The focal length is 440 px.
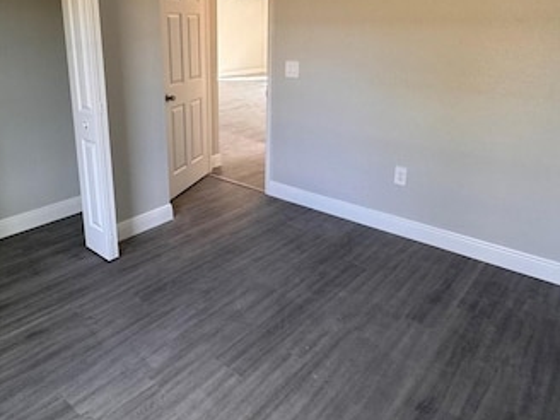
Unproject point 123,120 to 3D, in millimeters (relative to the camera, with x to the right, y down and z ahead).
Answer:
(-1164, -675, 3079)

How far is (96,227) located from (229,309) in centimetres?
114

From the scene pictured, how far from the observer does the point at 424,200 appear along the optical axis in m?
3.42

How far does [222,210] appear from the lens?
12.8 feet

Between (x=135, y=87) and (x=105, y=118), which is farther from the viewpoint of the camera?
(x=135, y=87)

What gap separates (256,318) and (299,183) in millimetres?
1712

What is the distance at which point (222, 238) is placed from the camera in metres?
3.44

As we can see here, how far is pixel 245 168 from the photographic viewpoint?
502cm

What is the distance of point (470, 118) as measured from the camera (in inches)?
120

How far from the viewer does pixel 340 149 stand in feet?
12.1

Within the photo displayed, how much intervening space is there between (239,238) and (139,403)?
1.59 m

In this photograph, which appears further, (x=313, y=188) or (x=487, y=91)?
(x=313, y=188)

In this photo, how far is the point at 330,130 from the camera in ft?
12.1

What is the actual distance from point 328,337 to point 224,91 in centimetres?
822

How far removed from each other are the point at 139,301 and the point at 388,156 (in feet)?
6.84

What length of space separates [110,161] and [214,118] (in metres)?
2.00

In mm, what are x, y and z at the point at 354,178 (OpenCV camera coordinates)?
(585, -296, 3707)

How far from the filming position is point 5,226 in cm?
324

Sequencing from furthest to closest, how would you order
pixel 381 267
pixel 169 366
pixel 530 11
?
pixel 381 267, pixel 530 11, pixel 169 366

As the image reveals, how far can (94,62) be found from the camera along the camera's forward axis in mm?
2478

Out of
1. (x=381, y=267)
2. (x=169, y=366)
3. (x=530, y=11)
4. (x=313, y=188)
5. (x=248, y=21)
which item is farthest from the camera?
(x=248, y=21)

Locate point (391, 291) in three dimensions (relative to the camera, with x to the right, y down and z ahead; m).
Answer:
(0.66, 0.46, 2.93)
